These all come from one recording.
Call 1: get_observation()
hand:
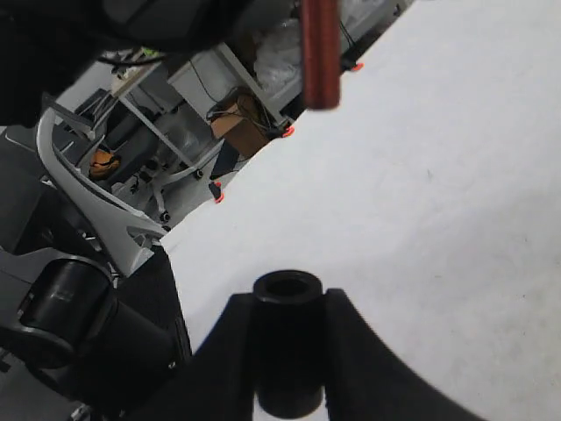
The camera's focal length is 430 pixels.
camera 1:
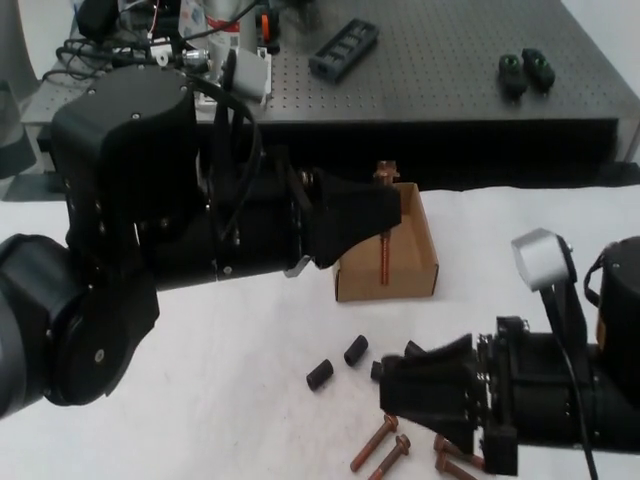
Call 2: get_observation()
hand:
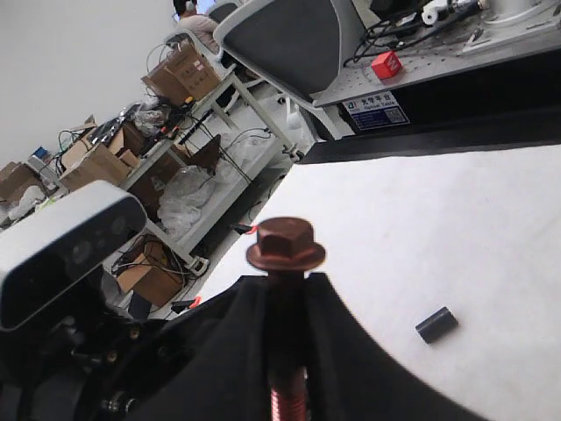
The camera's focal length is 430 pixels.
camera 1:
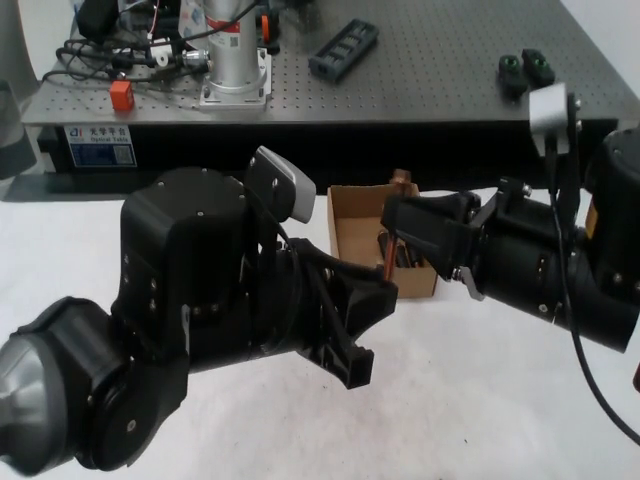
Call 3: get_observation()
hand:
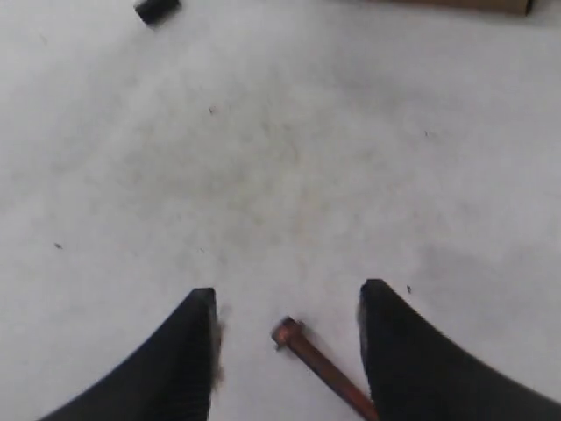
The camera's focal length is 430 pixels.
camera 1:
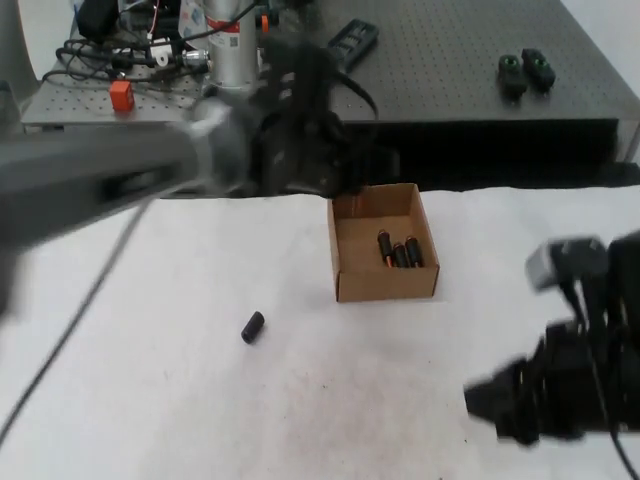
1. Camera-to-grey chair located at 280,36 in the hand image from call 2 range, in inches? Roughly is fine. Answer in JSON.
{"value_in": 46}
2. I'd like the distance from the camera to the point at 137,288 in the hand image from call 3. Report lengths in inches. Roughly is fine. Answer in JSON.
{"value_in": 10}
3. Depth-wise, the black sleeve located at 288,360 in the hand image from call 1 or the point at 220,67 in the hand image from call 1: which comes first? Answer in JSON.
{"value": "black sleeve located at 288,360 in the hand image from call 1"}
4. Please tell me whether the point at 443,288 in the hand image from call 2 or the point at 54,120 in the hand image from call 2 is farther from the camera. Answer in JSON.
{"value": "point at 54,120 in the hand image from call 2"}
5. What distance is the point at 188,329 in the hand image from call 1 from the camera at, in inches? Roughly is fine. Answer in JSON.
{"value_in": 20}
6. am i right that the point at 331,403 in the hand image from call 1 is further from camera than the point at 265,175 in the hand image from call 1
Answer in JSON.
{"value": false}
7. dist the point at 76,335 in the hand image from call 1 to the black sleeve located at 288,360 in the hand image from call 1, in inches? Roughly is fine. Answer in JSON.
{"value_in": 14}
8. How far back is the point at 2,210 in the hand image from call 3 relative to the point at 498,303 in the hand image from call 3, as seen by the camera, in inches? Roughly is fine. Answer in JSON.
{"value_in": 4}
